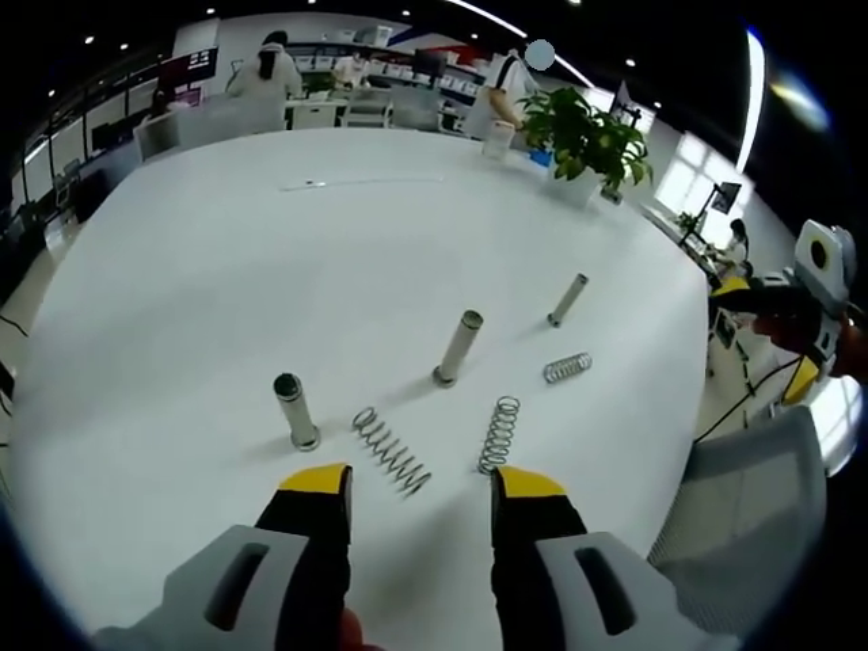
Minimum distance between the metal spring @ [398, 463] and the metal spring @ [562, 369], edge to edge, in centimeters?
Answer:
12.0 cm
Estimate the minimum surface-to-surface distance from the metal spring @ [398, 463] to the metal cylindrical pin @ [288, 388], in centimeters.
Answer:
2.0 cm
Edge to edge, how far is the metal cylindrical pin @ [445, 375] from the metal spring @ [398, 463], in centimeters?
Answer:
4.6 cm
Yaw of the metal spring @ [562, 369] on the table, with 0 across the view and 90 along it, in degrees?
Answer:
23 deg
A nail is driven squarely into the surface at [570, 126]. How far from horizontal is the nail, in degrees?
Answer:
7 deg
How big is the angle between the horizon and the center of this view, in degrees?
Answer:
44 deg
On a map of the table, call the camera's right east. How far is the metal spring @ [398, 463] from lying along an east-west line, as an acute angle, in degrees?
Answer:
49 deg
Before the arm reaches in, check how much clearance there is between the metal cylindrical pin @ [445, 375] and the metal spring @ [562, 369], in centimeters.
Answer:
7.6 cm
